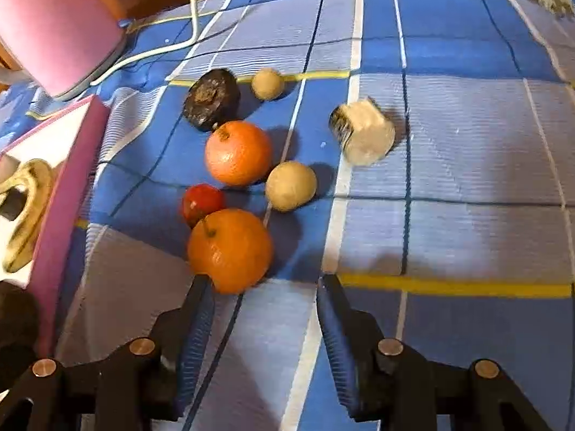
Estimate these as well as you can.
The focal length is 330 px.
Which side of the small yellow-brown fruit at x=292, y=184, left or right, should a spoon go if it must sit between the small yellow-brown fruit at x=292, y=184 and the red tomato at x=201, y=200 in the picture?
Left
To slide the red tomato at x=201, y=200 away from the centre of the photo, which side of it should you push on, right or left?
Right
